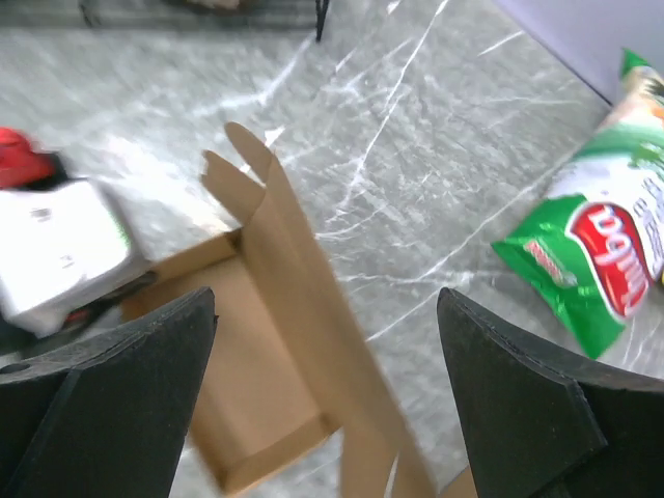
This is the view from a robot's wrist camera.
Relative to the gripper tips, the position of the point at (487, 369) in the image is lower.
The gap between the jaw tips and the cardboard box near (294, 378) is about 9.4 inches.
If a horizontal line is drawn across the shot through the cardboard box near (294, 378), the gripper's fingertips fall above it.
